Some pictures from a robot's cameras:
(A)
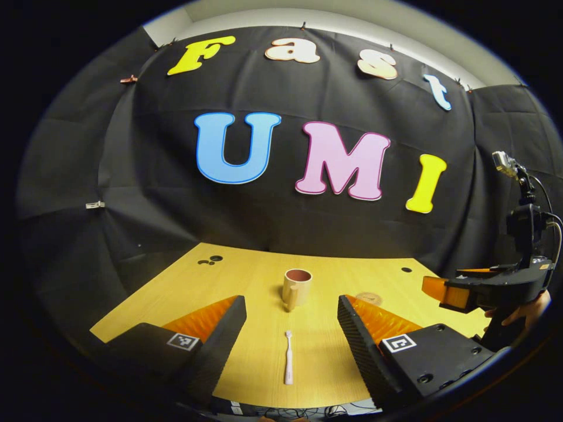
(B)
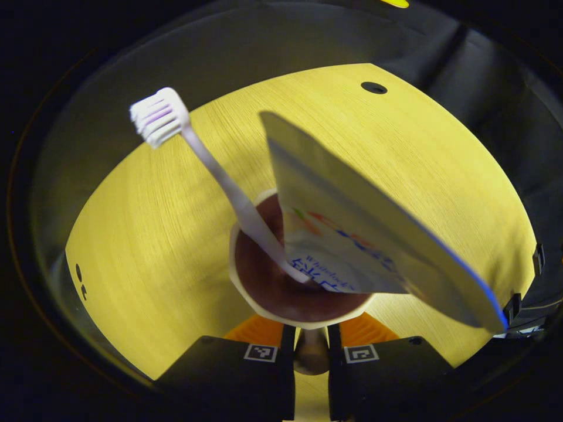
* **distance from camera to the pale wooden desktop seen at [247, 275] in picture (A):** 0.602 m.
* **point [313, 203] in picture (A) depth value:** 0.705 m.
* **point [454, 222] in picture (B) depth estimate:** 0.174 m.
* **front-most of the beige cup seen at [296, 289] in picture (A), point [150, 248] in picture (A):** The beige cup seen at [296, 289] in picture (A).
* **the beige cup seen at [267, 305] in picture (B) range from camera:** 0.081 m.
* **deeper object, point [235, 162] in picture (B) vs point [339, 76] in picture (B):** Point [339, 76] in picture (B).
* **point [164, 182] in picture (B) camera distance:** 0.233 m.
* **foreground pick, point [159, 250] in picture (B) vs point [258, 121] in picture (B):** Point [159, 250] in picture (B).
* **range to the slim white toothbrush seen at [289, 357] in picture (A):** 0.261 m.
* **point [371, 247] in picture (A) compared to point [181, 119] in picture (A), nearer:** Point [181, 119] in picture (A).
